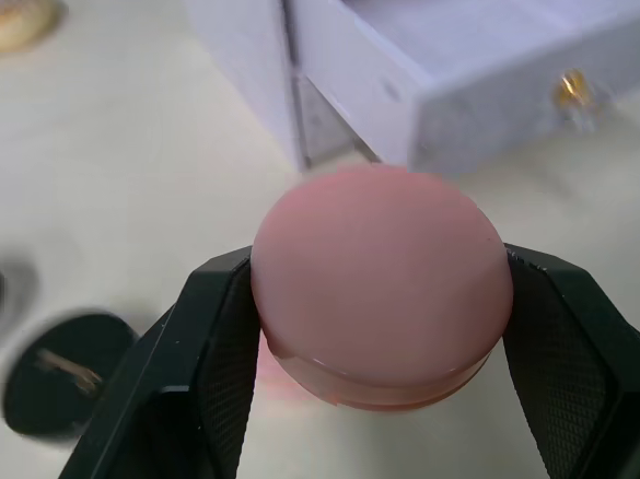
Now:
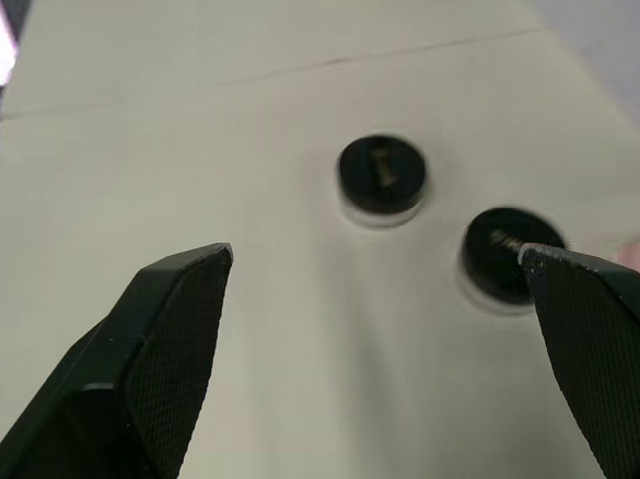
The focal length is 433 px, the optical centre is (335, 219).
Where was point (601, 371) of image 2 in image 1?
on the gripper
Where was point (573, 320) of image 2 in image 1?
on the gripper
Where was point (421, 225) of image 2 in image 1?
[12, 346]
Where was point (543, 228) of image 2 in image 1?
[112, 325]
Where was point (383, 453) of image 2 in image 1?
out of view
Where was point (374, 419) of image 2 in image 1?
out of view
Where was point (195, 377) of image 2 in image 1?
on the gripper
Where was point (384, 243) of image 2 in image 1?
out of view
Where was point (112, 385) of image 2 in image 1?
on the gripper
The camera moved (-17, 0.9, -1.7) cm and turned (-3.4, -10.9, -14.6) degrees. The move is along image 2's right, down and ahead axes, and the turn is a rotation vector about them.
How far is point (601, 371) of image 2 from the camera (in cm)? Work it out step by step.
In image 1: it moves with the camera, so can't triangulate
Depth ≈ 7.1 cm
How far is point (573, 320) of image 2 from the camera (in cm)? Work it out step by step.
In image 1: it moves with the camera, so can't triangulate
Depth ≈ 7.9 cm
